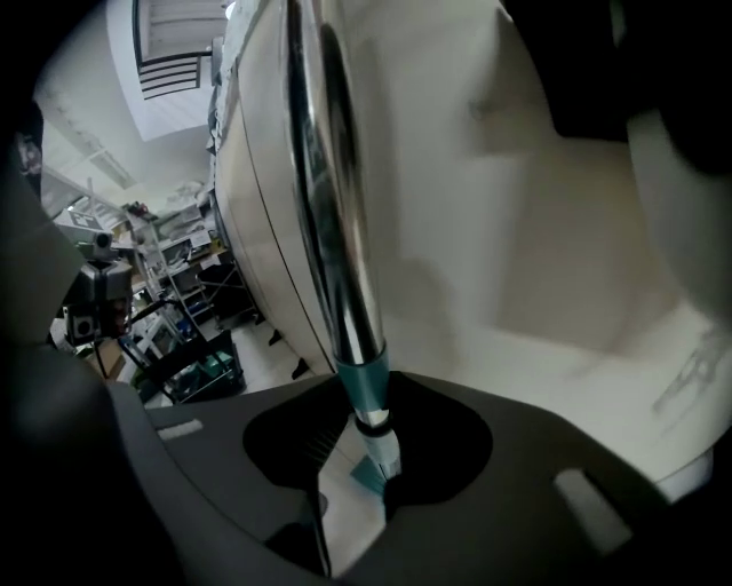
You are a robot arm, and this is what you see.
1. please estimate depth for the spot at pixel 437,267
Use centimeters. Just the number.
15.3
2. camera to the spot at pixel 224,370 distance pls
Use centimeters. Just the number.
91.1
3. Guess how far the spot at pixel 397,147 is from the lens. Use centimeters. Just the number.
12.0
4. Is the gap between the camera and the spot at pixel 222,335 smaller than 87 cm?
No.
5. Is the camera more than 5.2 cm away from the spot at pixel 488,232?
Yes.
